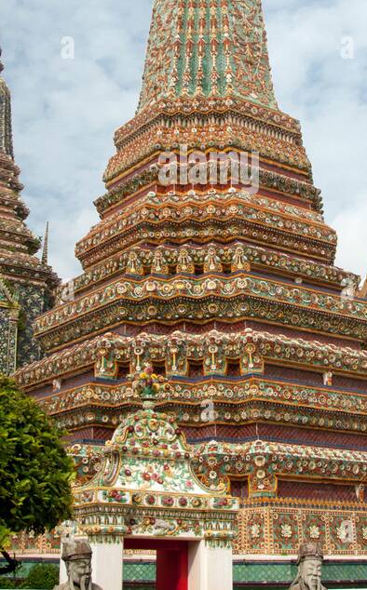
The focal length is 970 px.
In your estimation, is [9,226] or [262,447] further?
[9,226]

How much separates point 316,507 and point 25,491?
9.06 metres

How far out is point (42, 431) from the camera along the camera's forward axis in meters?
7.91

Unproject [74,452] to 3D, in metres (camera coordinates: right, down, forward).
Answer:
(-1.81, 2.60, 16.36)

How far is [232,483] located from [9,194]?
65.2ft

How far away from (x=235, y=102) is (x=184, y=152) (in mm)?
1739

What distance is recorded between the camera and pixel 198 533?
34.2 ft

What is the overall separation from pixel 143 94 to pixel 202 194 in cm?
492

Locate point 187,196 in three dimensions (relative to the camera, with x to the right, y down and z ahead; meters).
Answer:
(0.09, -2.06, 20.06)

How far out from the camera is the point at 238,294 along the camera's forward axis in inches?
702

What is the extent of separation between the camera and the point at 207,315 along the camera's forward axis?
17918mm

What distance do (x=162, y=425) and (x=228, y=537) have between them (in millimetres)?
1377

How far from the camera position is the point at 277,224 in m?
19.7

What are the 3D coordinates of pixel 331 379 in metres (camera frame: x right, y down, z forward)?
(2.79, 1.57, 18.34)

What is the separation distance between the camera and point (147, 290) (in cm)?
1814

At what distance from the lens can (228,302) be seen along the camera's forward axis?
17.9 meters

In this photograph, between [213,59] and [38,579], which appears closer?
[38,579]

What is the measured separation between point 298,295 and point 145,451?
881 centimetres

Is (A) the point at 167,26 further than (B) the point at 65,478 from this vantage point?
Yes

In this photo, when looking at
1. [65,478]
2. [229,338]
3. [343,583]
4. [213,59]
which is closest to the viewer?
[65,478]

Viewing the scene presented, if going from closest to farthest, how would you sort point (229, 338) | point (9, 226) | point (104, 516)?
point (104, 516) < point (229, 338) < point (9, 226)

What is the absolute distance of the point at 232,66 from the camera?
22.2 meters

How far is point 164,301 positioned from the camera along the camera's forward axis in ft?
59.8
